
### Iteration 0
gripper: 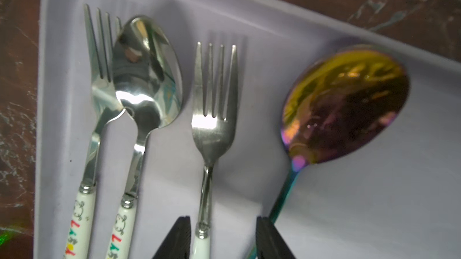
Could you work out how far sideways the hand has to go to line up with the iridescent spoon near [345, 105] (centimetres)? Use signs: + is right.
5

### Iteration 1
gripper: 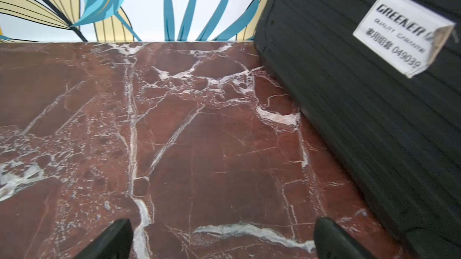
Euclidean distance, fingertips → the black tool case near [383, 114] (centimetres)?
18
